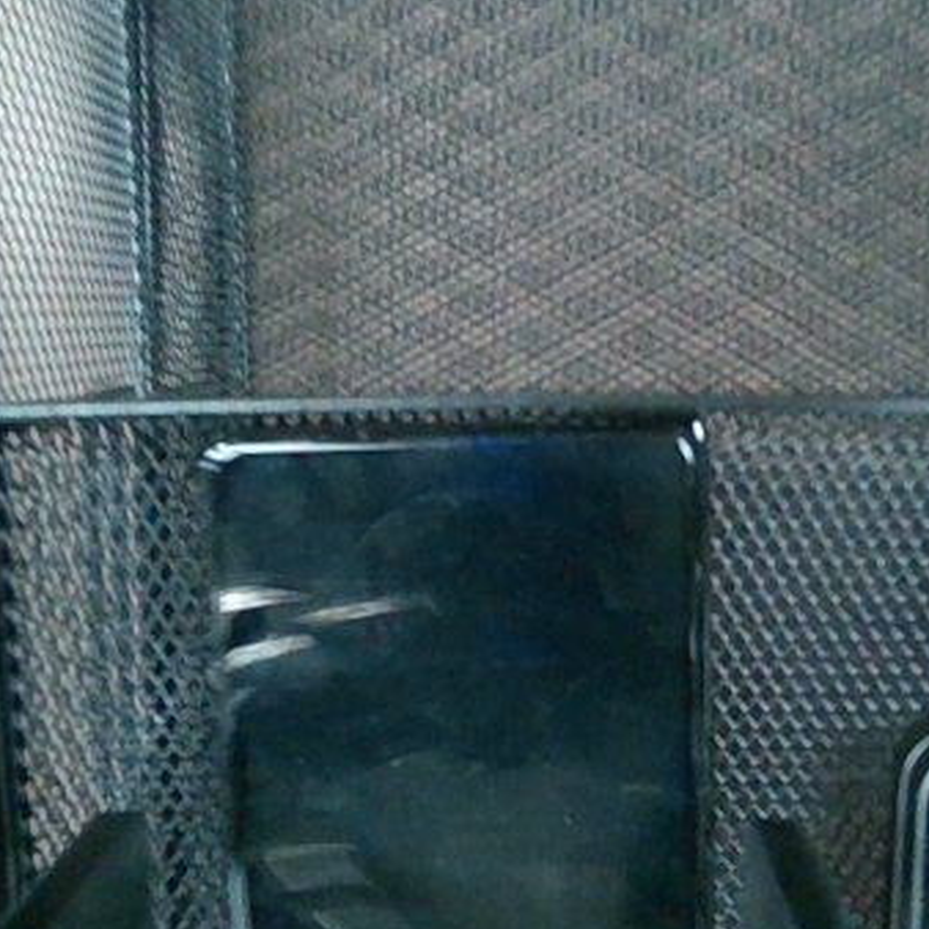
the slim black phone up/down from approach axis (gripper frame) - 0.02 m up
